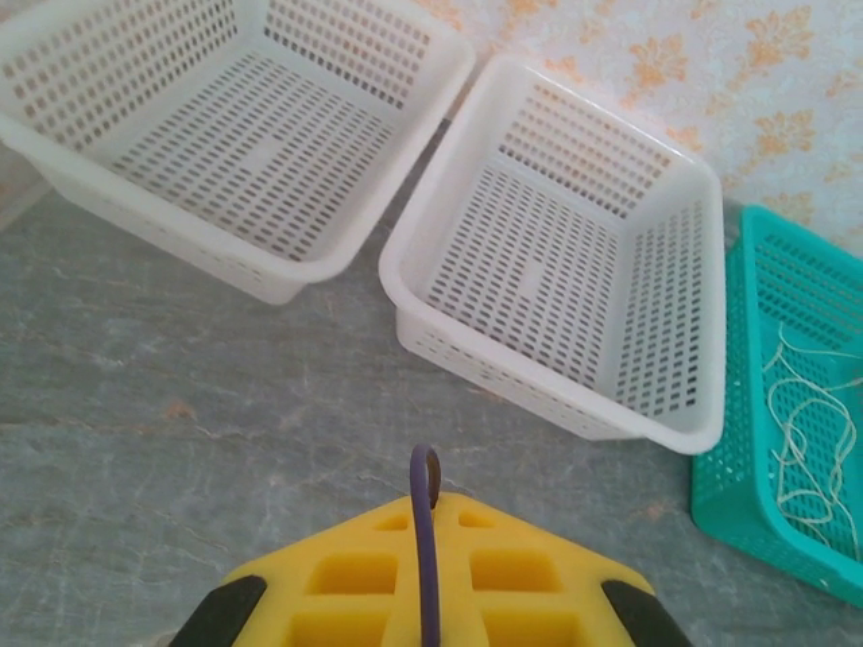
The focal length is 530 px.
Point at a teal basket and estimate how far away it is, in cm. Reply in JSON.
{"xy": [792, 286], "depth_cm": 57.4}
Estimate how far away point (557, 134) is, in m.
0.557
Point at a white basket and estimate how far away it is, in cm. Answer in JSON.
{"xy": [553, 266], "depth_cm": 53.3}
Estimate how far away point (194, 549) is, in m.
0.317
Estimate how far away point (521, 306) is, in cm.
49.4
